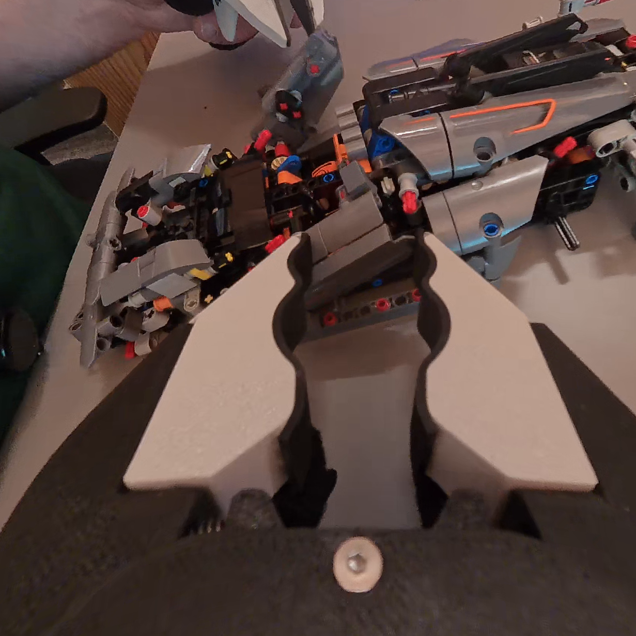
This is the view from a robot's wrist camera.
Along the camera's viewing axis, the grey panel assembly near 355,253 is 147 millimeters out.
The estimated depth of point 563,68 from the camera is 131 millimeters.
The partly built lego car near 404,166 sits 141 millimeters from the camera.
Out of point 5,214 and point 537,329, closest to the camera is point 537,329.
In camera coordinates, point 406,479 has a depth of 157 millimeters.
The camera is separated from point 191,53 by 347 millimeters.
